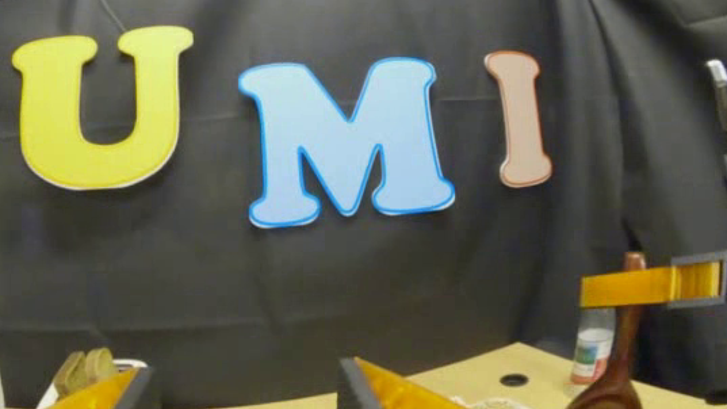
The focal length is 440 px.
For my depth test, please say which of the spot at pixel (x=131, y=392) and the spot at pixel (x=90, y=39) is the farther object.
spot at pixel (x=90, y=39)
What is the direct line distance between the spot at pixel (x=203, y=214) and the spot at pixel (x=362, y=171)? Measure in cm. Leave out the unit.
29.3
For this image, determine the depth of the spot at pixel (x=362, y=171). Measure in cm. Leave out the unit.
77.2
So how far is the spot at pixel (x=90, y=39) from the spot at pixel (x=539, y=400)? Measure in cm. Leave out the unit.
111.7
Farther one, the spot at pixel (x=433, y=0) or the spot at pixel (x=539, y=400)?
spot at pixel (x=433, y=0)
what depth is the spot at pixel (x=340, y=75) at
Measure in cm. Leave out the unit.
78.3
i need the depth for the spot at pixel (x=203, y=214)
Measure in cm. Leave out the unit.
70.9
